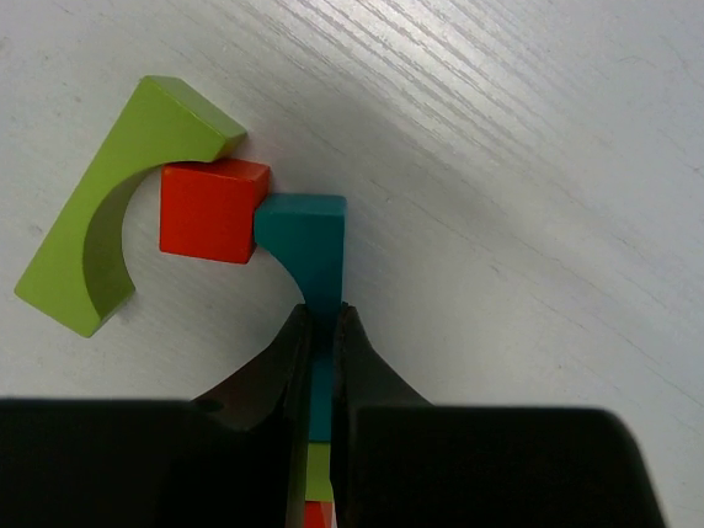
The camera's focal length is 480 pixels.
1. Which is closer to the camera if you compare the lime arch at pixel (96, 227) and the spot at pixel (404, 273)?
the lime arch at pixel (96, 227)
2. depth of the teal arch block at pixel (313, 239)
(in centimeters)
Somewhere near 13.1 centimeters.
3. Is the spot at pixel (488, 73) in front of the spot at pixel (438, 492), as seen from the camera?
No
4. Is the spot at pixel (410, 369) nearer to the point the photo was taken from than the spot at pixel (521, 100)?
No
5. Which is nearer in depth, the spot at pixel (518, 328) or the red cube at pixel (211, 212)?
That's the red cube at pixel (211, 212).
